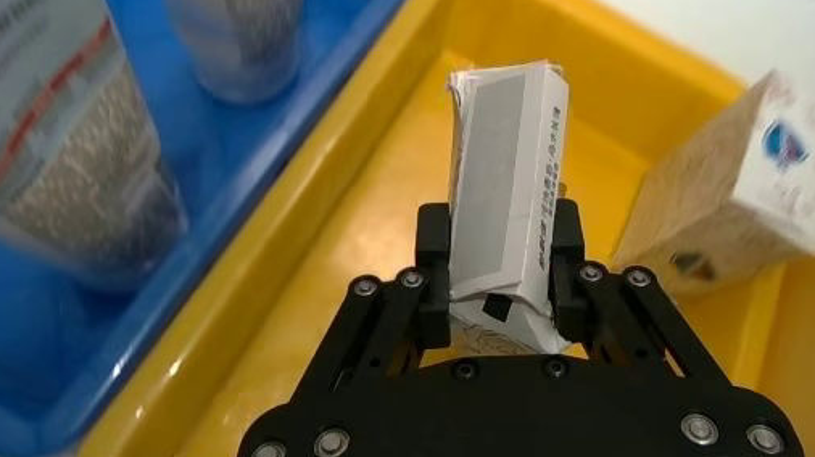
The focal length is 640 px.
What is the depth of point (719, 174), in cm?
22.6
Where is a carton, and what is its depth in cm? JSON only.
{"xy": [744, 197], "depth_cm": 20.5}
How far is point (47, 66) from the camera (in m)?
0.130
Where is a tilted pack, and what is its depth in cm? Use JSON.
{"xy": [506, 179], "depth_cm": 16.6}
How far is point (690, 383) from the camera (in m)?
0.119
